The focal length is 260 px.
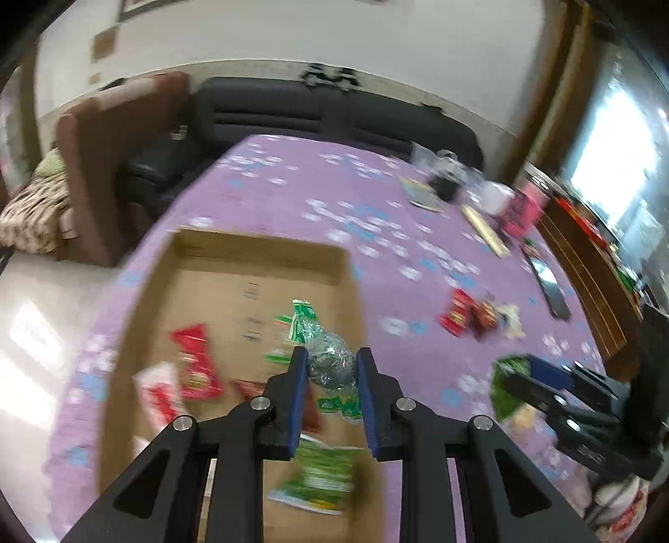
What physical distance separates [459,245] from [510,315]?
0.530 ft

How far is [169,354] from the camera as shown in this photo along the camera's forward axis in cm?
19.5

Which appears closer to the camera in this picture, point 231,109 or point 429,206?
point 429,206

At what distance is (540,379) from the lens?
15.8 cm

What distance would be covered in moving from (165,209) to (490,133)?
2096 mm

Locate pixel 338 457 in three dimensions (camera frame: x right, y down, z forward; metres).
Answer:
(0.005, 0.121, 0.156)

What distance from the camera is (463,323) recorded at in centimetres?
29.0

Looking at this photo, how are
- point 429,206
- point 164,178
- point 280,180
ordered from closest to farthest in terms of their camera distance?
point 280,180, point 429,206, point 164,178

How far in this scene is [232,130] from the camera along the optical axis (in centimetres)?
115.1

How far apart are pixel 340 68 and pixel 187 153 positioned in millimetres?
993

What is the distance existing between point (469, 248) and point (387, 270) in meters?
0.21

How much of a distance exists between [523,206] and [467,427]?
0.59 m

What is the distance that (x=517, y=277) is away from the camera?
1.326ft

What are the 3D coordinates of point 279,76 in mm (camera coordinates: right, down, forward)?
(-314, -1289, 1146)

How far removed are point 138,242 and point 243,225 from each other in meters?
1.23

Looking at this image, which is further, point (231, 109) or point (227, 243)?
point (231, 109)

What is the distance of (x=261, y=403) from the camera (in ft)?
0.25

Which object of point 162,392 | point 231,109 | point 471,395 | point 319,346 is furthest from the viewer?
point 231,109

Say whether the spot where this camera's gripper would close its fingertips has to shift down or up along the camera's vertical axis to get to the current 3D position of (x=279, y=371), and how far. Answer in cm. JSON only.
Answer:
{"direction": "down", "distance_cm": 3.9}

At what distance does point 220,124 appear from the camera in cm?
113.9

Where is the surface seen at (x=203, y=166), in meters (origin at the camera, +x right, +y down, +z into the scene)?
(-0.679, -0.650, 1.139)

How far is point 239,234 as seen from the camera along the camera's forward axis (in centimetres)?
26.3

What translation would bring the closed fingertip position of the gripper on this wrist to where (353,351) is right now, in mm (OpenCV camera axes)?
(20, 21, 92)

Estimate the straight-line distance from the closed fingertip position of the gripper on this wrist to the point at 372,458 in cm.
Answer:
9.6

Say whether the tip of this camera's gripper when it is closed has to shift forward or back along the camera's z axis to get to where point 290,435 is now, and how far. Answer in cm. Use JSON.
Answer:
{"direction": "back", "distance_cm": 6.3}

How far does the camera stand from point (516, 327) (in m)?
0.30

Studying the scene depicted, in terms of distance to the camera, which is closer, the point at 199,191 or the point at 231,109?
the point at 199,191
